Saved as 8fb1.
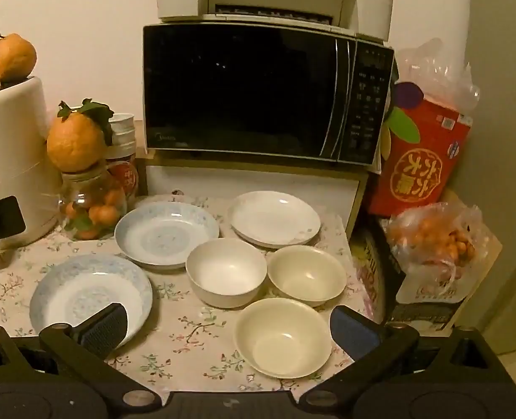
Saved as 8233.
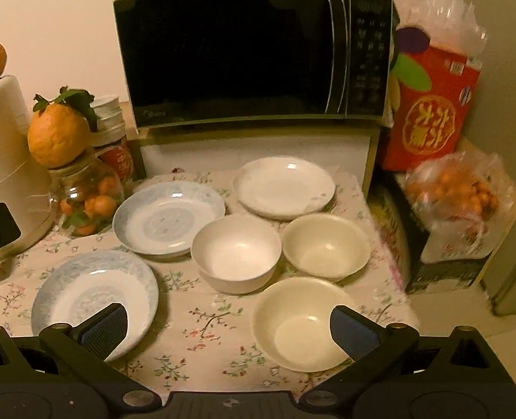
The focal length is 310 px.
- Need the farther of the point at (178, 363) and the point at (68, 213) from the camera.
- The point at (68, 213).
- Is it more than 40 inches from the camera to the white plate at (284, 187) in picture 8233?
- no
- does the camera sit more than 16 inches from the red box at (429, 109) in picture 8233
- yes
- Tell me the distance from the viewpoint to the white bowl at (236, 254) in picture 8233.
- Estimated at 16.4 inches.
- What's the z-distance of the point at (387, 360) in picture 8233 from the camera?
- 2.7 inches or so.
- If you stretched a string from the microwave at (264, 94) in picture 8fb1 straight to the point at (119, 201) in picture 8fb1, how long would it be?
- About 12.1 inches, straight-line.
